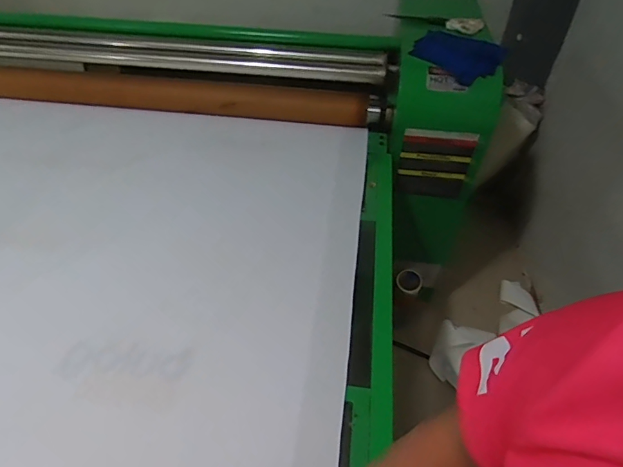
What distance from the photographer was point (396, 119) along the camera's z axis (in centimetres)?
124.6

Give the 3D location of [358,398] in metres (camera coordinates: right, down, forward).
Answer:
(0.085, 0.298, 0.781)

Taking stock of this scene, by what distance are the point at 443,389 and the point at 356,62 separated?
1.18 metres

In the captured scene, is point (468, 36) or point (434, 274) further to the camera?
point (434, 274)

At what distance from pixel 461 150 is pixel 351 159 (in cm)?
32.7

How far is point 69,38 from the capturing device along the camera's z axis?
154.6 cm

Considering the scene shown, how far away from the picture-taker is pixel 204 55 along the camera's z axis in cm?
148.9

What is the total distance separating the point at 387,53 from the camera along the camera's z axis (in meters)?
1.19

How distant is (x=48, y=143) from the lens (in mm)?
1365

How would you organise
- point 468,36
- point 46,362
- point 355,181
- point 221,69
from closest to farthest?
1. point 46,362
2. point 355,181
3. point 468,36
4. point 221,69

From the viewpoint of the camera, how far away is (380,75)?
4.074 feet

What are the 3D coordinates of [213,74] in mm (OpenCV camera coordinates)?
(-340, -553, 1507)

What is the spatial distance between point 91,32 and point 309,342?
1347mm

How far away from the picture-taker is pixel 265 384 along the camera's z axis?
3.104ft

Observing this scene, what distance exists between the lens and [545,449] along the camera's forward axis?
24.5 centimetres

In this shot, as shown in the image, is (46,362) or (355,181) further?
(355,181)

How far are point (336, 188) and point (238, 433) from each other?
0.64m

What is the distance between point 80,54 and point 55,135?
407 mm

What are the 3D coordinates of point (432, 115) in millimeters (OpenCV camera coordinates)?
(332, -323, 1182)

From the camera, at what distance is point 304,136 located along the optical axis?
1.25 metres

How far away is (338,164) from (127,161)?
690 millimetres

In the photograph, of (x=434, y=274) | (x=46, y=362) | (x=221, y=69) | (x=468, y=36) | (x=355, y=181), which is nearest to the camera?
(x=46, y=362)

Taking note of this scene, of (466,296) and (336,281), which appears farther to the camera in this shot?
(466,296)
